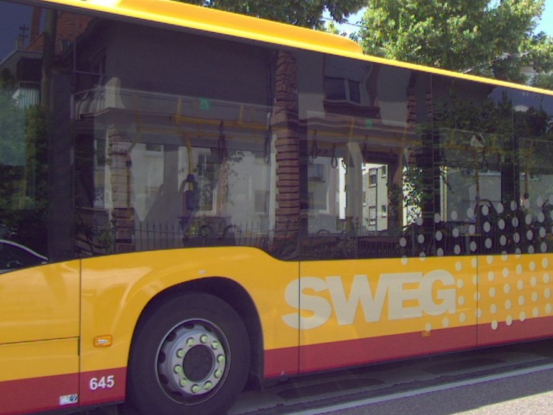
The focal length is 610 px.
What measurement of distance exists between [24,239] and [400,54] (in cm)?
364

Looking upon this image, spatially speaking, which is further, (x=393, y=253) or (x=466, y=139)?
(x=466, y=139)

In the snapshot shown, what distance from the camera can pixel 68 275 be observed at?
3.79 m

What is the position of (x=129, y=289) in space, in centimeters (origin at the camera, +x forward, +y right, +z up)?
(399, -97, -52)

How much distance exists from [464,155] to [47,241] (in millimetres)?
7245

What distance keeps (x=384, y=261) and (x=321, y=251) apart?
27.1 inches

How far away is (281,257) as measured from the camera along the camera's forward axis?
4690 millimetres

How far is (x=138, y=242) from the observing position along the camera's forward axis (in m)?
4.07

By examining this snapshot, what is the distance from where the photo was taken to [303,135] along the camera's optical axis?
6784 mm

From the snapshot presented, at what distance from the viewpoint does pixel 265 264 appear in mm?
4617

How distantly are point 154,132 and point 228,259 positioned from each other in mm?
2710

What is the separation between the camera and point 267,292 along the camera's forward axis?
4624 millimetres

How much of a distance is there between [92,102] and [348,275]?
116 inches

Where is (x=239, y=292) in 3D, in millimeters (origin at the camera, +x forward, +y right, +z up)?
(4748, -292, -637)

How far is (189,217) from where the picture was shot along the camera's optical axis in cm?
460

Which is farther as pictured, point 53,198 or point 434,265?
point 434,265

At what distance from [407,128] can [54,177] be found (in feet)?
17.7

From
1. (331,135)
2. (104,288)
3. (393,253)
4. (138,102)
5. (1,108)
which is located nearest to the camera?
(1,108)

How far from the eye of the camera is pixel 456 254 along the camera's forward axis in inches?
230

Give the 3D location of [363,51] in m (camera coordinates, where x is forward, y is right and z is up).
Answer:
(5.27, 0.74, 1.28)

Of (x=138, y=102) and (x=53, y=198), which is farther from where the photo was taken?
(x=138, y=102)

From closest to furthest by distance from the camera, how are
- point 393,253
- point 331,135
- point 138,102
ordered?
point 393,253, point 138,102, point 331,135

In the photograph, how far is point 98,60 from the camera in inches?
160
